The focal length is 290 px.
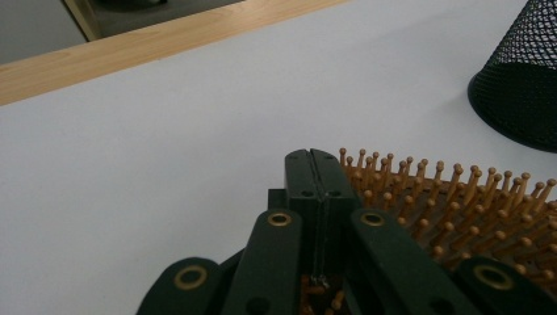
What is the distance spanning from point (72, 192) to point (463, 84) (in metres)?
0.268

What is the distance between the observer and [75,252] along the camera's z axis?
5.49 inches

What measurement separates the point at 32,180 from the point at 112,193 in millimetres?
51

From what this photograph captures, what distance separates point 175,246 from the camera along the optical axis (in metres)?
0.141

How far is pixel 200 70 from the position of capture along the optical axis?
22.3 cm

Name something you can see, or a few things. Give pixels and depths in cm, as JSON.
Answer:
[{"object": "hairbrush", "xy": [460, 202], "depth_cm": 11.4}]

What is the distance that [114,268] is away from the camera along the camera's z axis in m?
0.135

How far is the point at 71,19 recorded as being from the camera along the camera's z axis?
1027 millimetres

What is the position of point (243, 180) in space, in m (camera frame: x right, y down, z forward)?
(-0.020, 0.013, 0.163)

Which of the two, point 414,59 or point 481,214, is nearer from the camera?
point 481,214

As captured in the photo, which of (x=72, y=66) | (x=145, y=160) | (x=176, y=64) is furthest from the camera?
(x=72, y=66)

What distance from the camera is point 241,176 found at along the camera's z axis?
16.5 centimetres

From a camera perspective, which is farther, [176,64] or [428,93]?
[176,64]

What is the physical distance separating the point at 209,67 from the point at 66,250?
0.502ft

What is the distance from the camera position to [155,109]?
0.198m

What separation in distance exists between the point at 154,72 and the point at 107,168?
0.090 metres

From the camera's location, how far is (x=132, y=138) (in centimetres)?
18.3

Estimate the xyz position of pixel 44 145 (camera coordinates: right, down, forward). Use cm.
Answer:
(-15.0, -0.8, 18.0)
